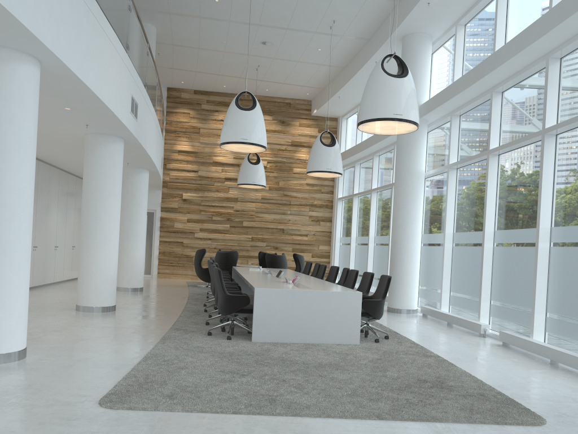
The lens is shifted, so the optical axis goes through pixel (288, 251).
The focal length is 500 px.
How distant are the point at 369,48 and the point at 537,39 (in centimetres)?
643

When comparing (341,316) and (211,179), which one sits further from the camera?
(211,179)

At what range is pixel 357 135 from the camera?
16.5 metres

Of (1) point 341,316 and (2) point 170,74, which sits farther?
(2) point 170,74

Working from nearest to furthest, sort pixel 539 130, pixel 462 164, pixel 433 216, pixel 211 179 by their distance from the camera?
pixel 539 130
pixel 462 164
pixel 433 216
pixel 211 179

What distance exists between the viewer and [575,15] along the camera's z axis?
605cm

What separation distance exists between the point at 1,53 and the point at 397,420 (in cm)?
495

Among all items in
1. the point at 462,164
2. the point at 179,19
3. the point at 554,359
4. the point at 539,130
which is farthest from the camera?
the point at 179,19

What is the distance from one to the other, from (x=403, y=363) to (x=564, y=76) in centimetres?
469

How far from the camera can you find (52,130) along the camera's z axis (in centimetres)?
861

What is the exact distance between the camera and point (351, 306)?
6.93m

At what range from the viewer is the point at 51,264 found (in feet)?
42.9

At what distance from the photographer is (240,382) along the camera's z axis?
15.4 ft

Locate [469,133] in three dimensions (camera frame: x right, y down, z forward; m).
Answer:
(3.55, -2.33, 9.86)

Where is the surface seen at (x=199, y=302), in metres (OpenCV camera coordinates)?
(-1.94, 1.10, 10.87)

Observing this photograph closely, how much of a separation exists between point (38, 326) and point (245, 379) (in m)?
3.83

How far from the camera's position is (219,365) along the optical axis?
5298mm

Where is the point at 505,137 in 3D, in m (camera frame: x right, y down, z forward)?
(3.69, -1.95, 8.54)

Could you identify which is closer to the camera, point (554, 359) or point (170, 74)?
point (554, 359)

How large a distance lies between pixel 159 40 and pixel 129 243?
561 centimetres

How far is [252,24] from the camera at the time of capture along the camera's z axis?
1221 cm

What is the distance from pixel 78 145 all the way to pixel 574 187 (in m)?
8.70

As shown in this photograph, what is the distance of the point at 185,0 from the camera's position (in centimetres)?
1121
